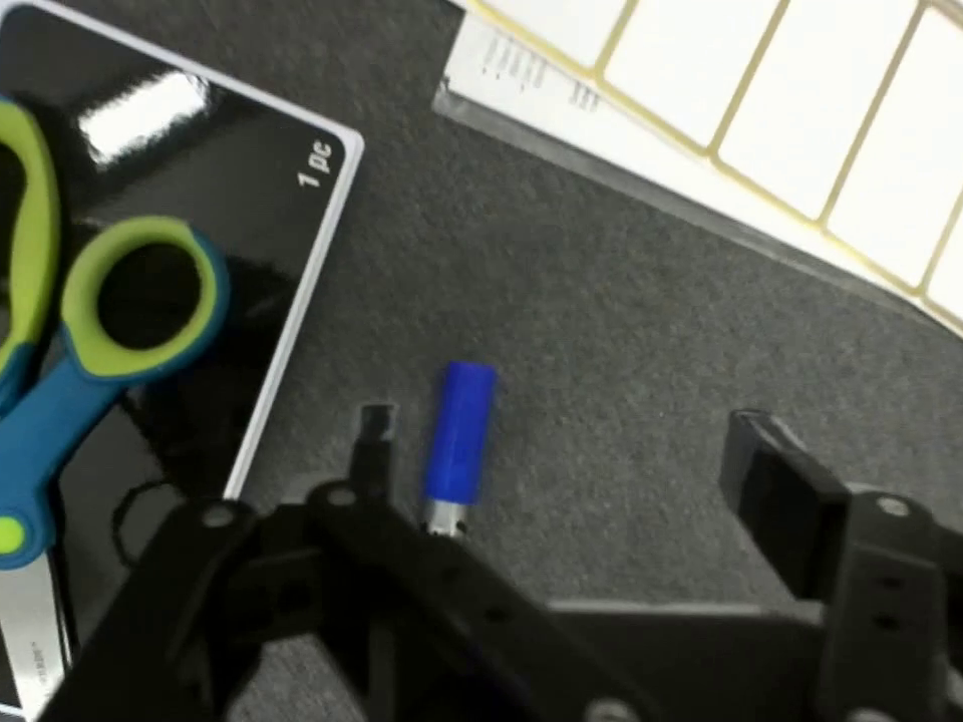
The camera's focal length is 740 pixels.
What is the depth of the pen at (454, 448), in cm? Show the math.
Actual size ≈ 1.7 cm
Edges: (432, 444), (483, 453)
Size in the image = √((483 − 432)² + (453 − 444)²) = 52 px
Depth = focal length × actual size / size in the image = 740 × 1.7 / 52 = 24.2 cm
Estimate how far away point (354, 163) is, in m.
0.223
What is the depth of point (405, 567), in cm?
9.3
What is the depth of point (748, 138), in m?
0.265
